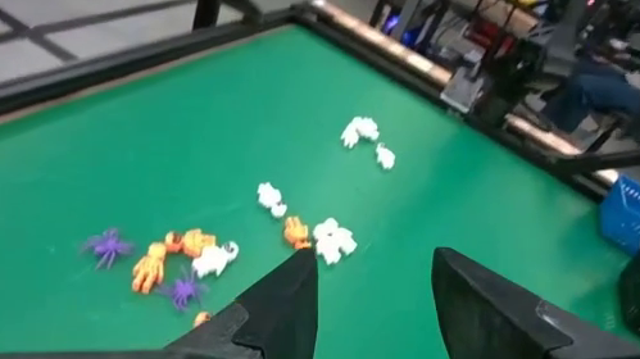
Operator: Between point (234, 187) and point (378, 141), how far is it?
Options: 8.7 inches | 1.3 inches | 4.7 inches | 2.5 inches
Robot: 8.7 inches
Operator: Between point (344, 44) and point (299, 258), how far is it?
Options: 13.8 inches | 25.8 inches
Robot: 25.8 inches
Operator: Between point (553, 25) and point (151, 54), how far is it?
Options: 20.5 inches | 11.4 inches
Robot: 20.5 inches
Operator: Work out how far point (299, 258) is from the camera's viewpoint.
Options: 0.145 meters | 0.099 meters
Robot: 0.099 meters
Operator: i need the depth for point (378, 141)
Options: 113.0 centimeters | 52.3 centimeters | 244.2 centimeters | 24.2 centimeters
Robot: 52.3 centimeters
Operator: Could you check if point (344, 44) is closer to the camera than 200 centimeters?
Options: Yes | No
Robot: Yes
